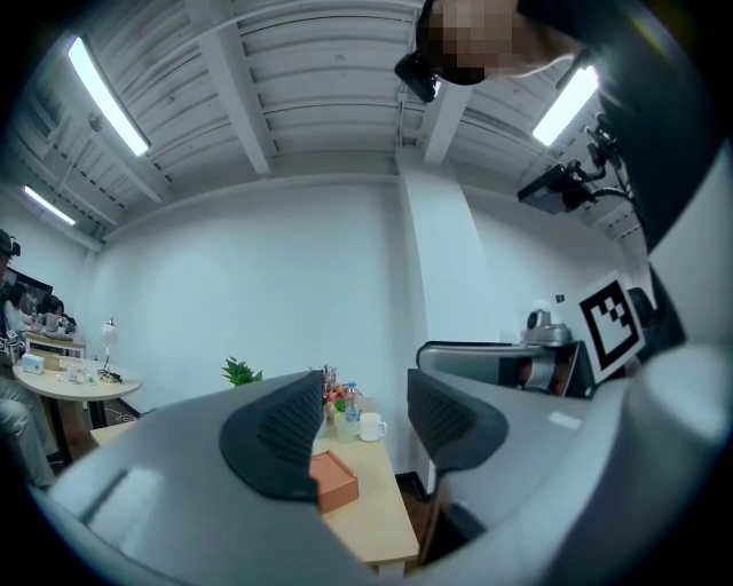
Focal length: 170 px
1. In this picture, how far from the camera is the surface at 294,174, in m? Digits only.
1.50
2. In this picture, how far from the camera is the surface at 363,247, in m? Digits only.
1.44
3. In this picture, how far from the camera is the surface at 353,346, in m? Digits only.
1.21
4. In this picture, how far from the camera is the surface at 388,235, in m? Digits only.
1.49
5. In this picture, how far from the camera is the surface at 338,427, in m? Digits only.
0.60
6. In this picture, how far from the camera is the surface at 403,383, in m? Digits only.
1.15
